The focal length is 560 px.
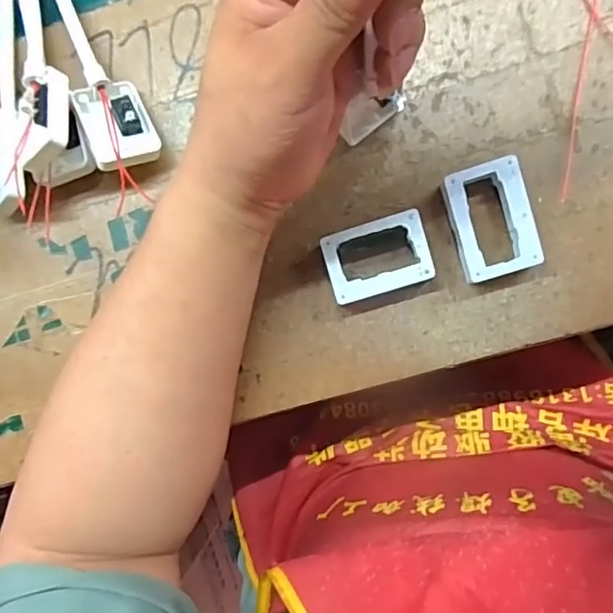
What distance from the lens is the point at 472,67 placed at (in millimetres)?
331

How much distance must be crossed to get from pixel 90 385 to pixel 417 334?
7.22 inches

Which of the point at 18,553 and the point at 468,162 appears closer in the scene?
the point at 18,553

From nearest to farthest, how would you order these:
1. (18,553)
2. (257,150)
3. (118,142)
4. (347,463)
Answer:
(257,150) → (18,553) → (118,142) → (347,463)

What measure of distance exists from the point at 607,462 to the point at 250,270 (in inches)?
10.83

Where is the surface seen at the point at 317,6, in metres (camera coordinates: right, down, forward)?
(0.003, -0.104, 0.209)

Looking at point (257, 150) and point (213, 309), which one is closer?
point (257, 150)

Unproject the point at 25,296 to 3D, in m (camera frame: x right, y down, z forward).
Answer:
(-0.179, -0.006, 0.353)

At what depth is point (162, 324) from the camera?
0.880ft

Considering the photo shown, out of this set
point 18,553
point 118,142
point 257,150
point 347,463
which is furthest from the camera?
point 347,463

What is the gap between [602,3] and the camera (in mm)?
324

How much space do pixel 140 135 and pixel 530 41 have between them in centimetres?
22.4

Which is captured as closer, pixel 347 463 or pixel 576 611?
pixel 576 611

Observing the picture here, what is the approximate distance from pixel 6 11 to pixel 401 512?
38.6cm

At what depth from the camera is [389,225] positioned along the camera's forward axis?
0.32 meters

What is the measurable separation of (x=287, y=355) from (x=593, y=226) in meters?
0.19

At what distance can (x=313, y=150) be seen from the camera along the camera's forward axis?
246mm

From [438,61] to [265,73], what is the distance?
0.503ft

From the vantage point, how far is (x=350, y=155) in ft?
1.10

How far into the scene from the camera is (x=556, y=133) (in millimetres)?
326

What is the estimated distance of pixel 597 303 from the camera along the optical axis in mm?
322

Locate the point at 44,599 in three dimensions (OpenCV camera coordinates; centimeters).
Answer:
(-12.3, 13.8, 24.6)

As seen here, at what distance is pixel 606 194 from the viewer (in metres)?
0.32
